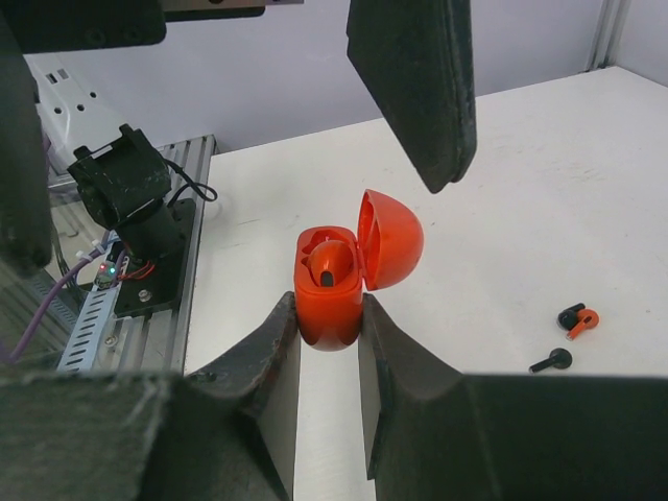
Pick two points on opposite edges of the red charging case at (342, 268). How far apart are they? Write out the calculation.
Real size ≈ 4.7 cm
Edges: (298, 322), (398, 201)
Apparent size = √((398 − 298)² + (322 − 201)²) = 157 px
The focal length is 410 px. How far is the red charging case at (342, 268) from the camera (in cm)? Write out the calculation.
Depth = focal length × real size / apparent size = 410 × 4.7 / 157 = 12.3 cm
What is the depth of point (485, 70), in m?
0.732
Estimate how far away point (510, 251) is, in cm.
40.4
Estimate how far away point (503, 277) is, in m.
0.381
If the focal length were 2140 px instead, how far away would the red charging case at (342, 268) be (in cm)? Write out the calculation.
Depth = focal length × real size / apparent size = 2140 × 4.7 / 157 = 64.1 cm
